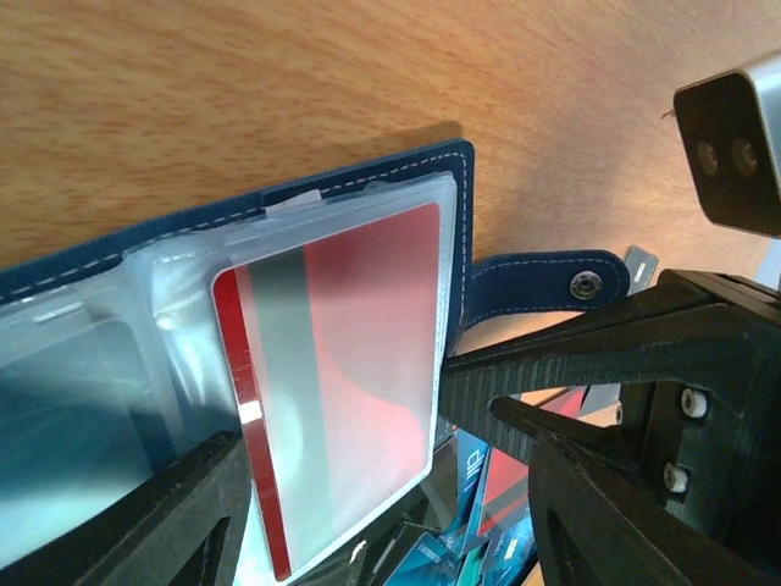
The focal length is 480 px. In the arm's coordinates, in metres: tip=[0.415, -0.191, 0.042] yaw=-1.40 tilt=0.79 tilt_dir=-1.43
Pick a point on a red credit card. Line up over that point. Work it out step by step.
Red credit card: pixel (330, 320)
Going straight down, the gripper lands at: (333, 414)
Gap right in the image ≈ 0.000 m
Gap up in the image ≈ 0.024 m
Image right, in the arm's axes = (cos(yaw), sin(yaw)) = (cos(-1.40), sin(-1.40)) = (0.170, -0.985)
Image up, in the arm's axes = (-sin(yaw), cos(yaw)) = (0.985, 0.170)
Move = gap right × image right + gap up × image up = 0.000 × (0.170, -0.985) + 0.024 × (0.985, 0.170) = (0.024, 0.004) m
Target = tip + move = (0.415, -0.191) + (0.024, 0.004) = (0.439, -0.187) m
Distance to move = √(0.024² + 0.004²) = 0.024 m
Already lined up (within 0.02 m)? 0.024 ≥ 0.02, so no
